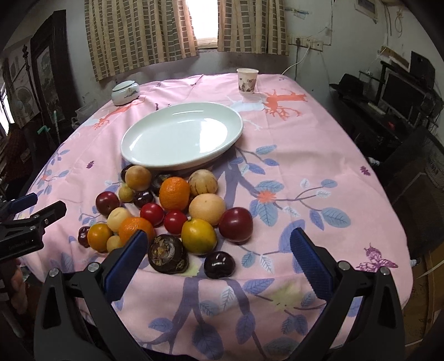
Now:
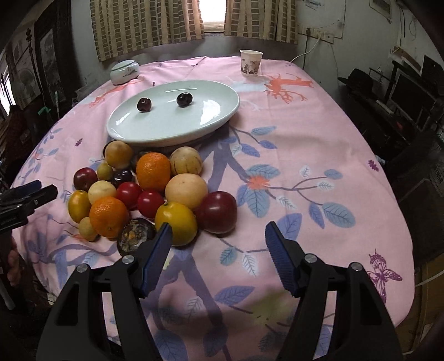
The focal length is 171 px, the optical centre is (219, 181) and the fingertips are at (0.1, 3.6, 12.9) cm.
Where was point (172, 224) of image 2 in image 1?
[200, 237]
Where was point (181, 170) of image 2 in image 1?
[202, 190]
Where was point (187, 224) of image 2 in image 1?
[212, 236]
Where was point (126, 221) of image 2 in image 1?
[153, 238]
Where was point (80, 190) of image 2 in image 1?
[105, 213]
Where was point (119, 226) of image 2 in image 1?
[149, 243]
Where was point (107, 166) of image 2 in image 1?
[128, 189]
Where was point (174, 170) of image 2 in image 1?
[195, 190]
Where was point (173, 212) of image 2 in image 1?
[197, 227]
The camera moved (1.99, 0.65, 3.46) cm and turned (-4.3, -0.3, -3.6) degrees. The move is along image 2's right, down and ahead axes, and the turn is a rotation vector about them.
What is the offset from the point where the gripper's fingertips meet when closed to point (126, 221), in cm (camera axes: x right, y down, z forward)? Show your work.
Same point in image 1: (153, 238)
Lens distortion: too large to triangulate
Depth by eye ~ 15.8 cm
Right of the camera ~ -9.8 cm
Down from the camera ~ 4.2 cm
Offset = (right, down, depth) - fingertips = (-9.8, 4.2, 15.8) - (0.1, 3.6, 12.9) = (-9.9, 0.6, 2.9) cm
Would the fingertips close on that exact spot? no
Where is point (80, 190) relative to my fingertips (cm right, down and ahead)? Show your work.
Same point in image 1: (105, 213)
Lens distortion: too large to triangulate
Depth by eye ~ 16.4 cm
Right of the camera ~ -17.7 cm
Down from the camera ~ 1.2 cm
Offset = (right, down, depth) - fingertips = (-17.7, 1.2, 16.4) - (0.1, 3.6, 12.9) = (-17.8, -2.4, 3.5) cm
Would the fingertips close on that exact spot? no
